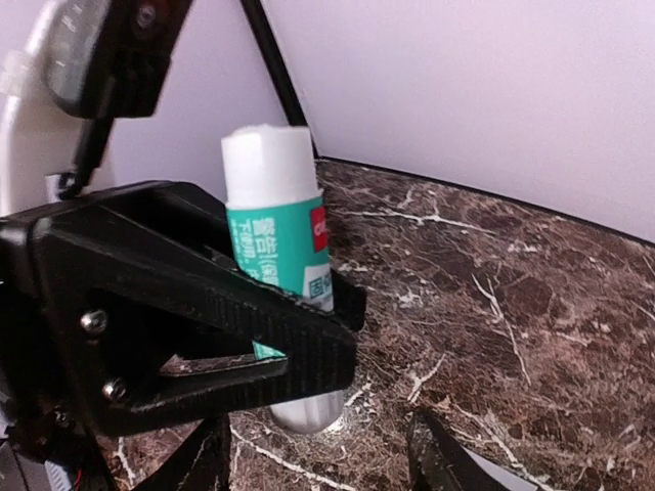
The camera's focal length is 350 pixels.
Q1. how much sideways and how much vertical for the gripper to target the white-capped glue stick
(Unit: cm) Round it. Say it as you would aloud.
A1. Left by one centimetre / up by six centimetres.

